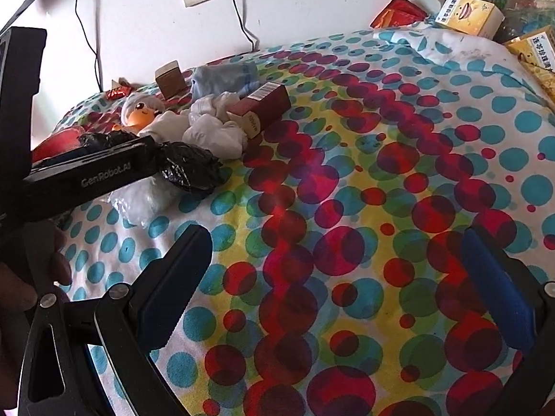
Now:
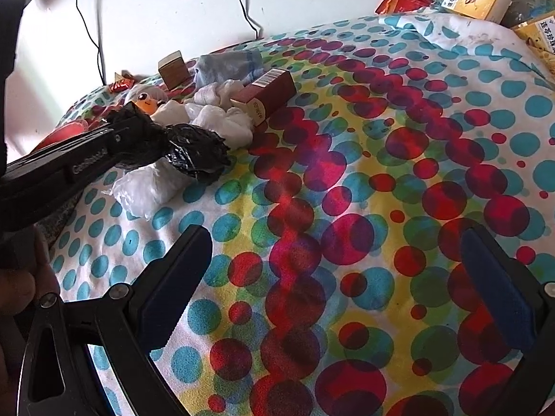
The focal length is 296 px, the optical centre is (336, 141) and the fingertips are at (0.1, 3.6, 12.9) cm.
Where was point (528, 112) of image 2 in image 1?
[517, 127]
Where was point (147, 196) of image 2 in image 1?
[144, 203]
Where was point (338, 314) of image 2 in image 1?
[329, 322]
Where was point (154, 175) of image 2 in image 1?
[151, 184]
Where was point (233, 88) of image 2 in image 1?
[229, 100]
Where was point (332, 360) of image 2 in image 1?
[323, 366]
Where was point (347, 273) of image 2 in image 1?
[338, 283]
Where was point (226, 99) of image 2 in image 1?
[222, 111]
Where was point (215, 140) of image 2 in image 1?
[209, 159]
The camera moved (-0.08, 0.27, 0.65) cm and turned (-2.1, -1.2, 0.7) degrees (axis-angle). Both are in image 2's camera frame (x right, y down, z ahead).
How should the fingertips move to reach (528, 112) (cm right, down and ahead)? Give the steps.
Same point in image 1: (517, 127)
Lens distortion: too large to triangulate
Estimated depth ≈ 20.7 cm
Right of the camera ≈ 15.9 cm
Down from the camera ≈ -2.5 cm
From the fingertips = (right, down, depth) − fingertips = (15.9, -2.5, 20.7) − (0.1, 3.6, 12.9) = (15.8, -6.1, 7.8) cm
Is that point where the fingertips would close? no
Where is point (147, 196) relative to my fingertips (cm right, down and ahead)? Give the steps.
Same point in image 1: (144, 203)
Lens distortion: too large to triangulate
Estimated depth ≈ 21.1 cm
Right of the camera ≈ -16.0 cm
Down from the camera ≈ 4.6 cm
From the fingertips = (right, down, depth) − fingertips = (-16.0, 4.6, 21.1) − (0.1, 3.6, 12.9) = (-16.1, 1.0, 8.2) cm
Is that point where the fingertips would close? no
